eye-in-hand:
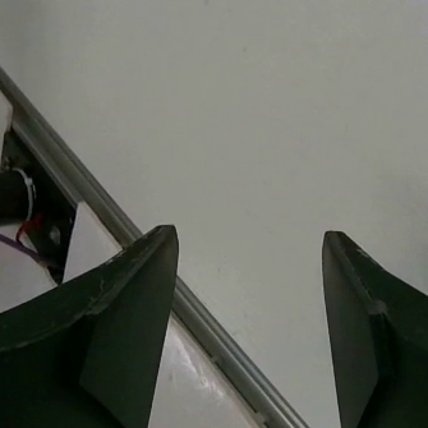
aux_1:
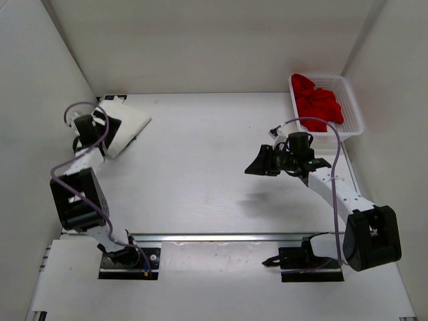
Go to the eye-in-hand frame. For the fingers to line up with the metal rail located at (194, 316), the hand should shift 53 millimetres to the left.
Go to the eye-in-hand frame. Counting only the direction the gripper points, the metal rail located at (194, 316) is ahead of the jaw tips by 88 millimetres.
